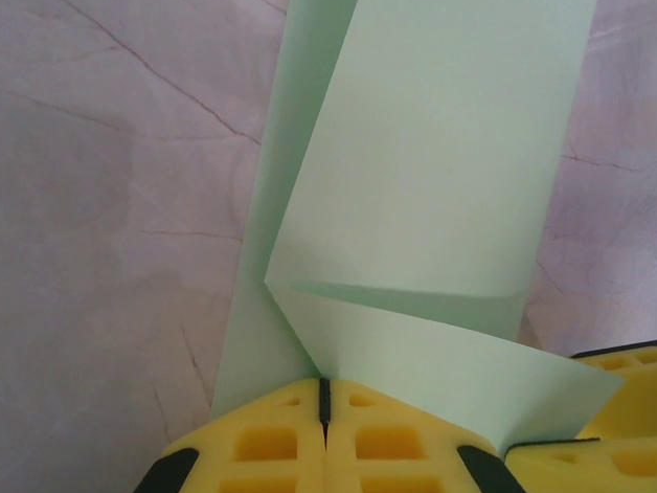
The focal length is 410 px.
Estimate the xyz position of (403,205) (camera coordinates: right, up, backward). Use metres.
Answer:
(0.018, 0.010, -0.101)

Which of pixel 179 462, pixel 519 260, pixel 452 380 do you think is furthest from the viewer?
pixel 519 260

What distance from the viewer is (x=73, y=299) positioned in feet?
0.209

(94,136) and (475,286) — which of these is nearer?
(94,136)

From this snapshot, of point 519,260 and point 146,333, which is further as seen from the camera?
point 519,260

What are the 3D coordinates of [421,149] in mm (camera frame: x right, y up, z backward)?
(23, 24, -101)

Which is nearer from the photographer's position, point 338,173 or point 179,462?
point 179,462

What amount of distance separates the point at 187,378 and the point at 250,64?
5.9 centimetres

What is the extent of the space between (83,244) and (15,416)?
28 millimetres

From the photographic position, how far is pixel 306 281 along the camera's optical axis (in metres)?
0.089

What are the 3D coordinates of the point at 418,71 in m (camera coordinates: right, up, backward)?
(0.021, 0.041, -0.097)

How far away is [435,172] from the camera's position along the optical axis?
10.5 cm

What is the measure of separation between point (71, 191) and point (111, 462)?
47 mm

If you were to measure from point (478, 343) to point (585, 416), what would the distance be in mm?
44

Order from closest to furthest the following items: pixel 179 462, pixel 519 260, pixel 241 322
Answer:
1. pixel 179 462
2. pixel 241 322
3. pixel 519 260

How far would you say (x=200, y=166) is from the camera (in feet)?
0.237

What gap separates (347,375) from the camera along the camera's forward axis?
0.310 feet

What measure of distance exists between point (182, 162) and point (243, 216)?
0.015m

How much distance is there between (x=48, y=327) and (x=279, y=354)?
43 mm

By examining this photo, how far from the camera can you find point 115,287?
67 mm

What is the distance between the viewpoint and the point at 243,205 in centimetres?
7.8

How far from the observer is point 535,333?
0.485ft

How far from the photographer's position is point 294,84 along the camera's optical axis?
0.264 ft
